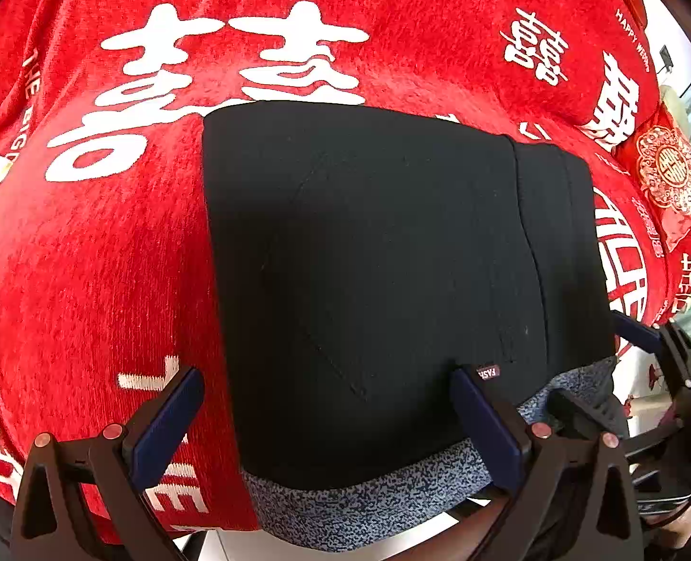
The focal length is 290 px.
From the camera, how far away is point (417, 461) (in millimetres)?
92

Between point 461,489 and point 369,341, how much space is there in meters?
0.077

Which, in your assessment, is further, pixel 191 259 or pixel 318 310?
pixel 191 259

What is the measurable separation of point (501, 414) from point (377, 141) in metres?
0.126

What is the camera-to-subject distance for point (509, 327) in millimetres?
126

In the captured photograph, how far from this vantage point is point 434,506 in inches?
3.43

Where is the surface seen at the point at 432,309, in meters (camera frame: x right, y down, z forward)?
(0.035, 0.012, 0.115)

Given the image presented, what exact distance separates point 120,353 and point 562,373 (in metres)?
0.248

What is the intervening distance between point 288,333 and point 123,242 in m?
0.129

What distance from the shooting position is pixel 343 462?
0.088 m

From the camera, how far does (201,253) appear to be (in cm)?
15.1

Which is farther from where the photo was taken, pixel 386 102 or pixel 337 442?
pixel 386 102

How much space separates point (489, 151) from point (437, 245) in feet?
0.275

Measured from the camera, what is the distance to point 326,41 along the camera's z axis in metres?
0.283

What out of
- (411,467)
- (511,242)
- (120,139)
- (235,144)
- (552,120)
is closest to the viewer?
(411,467)

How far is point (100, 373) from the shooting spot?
113mm

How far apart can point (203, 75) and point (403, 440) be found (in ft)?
1.200

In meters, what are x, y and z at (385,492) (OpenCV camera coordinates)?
(0.015, 0.075, 0.083)

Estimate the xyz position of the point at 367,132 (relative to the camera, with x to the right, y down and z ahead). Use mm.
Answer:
(12, -73, 131)

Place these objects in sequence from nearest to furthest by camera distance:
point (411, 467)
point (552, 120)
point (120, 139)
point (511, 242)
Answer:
point (411, 467) → point (511, 242) → point (120, 139) → point (552, 120)

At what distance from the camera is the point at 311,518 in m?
0.078

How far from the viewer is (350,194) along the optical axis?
0.118m

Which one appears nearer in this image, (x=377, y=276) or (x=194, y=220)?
(x=377, y=276)
